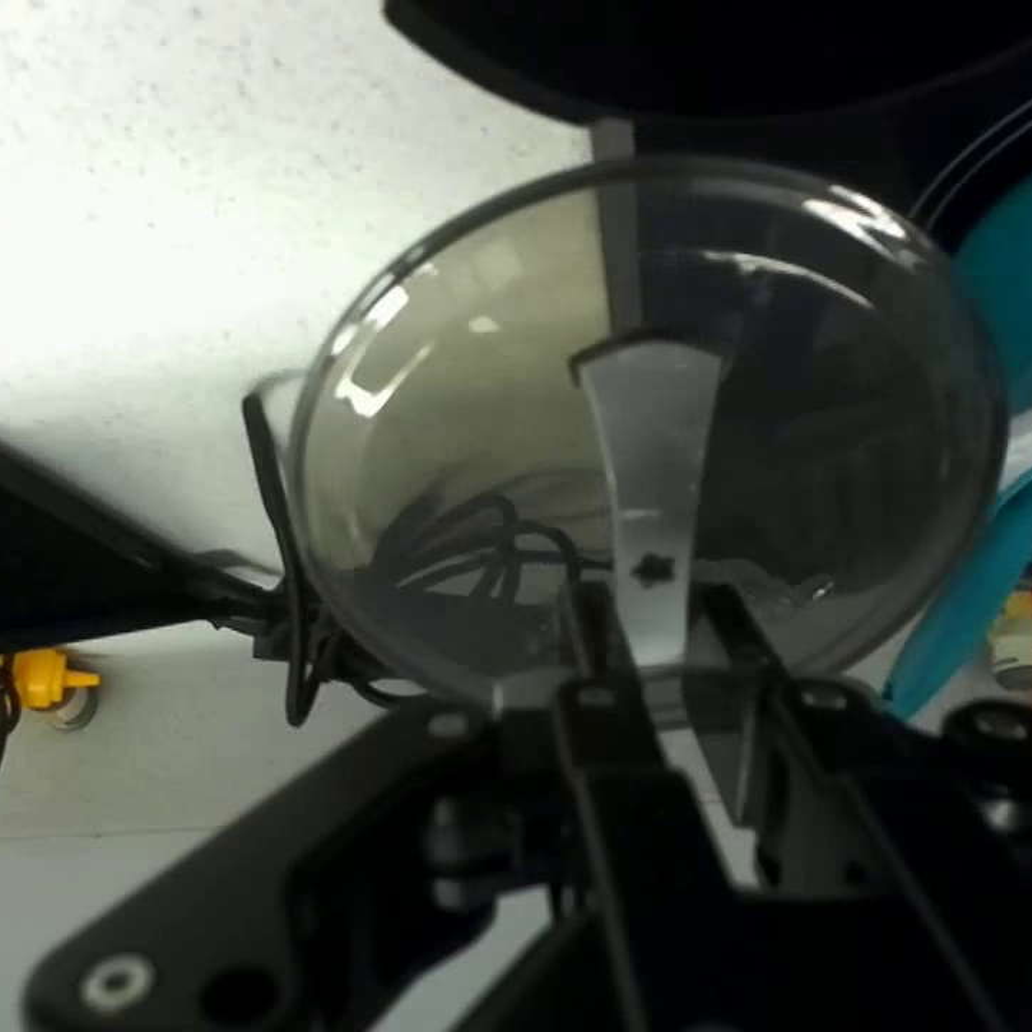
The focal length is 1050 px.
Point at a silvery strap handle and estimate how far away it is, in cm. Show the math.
Location: (660, 429)
Edge pixels: (644, 340), (690, 607)
Span in the image = √((690 − 644)² + (607 − 340)²) = 271 px
Actual span ≈ 4.2 cm
Depth = focal length × actual span / span in the image = 1050 × 4.2 / 271 = 16.3 cm
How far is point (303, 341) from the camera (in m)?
0.35
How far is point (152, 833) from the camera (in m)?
0.60
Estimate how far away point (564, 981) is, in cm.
8.6
